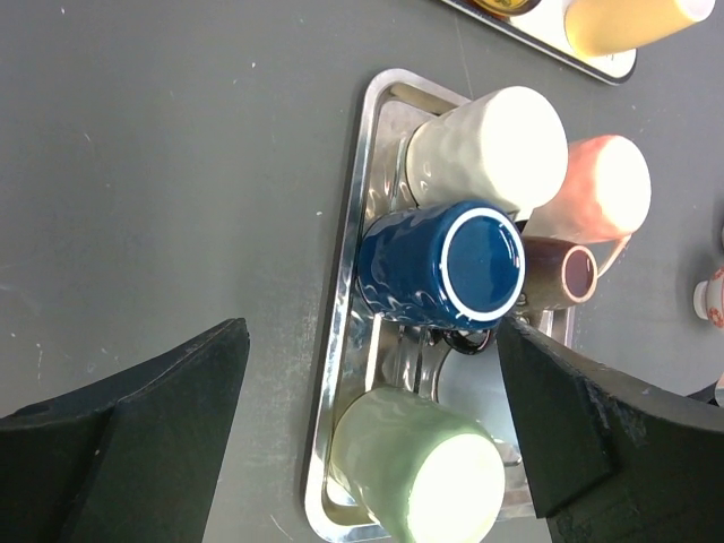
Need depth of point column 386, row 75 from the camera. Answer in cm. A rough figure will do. 33
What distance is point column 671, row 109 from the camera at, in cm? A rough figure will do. 55
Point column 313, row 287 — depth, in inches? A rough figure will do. 12
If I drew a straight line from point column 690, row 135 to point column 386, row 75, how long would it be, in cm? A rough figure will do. 48
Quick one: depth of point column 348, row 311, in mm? 319
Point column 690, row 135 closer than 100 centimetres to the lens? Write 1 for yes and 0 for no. 1
